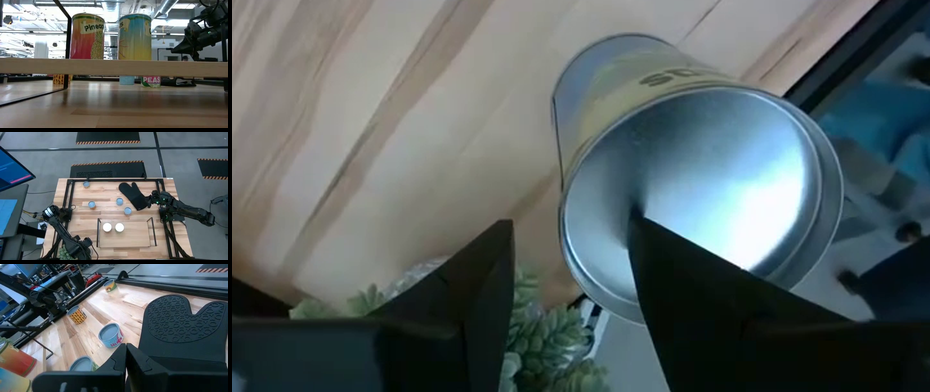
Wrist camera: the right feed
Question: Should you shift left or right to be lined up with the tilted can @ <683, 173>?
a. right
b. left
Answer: a

